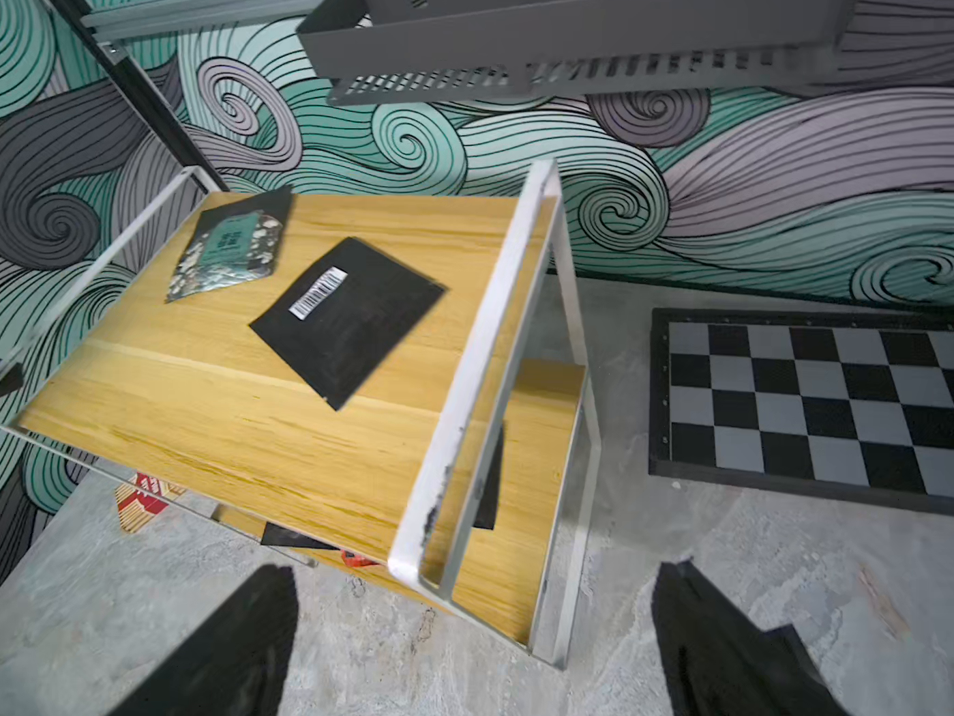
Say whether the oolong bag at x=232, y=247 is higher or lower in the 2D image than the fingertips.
The oolong bag at x=232, y=247 is higher in the 2D image.

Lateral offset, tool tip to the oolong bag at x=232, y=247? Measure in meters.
It comes to 0.161 m left.

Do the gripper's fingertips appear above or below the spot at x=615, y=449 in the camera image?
In the camera image, the gripper's fingertips are below the spot at x=615, y=449.

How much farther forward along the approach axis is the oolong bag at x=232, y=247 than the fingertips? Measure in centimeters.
23.8 cm in the pointing direction.

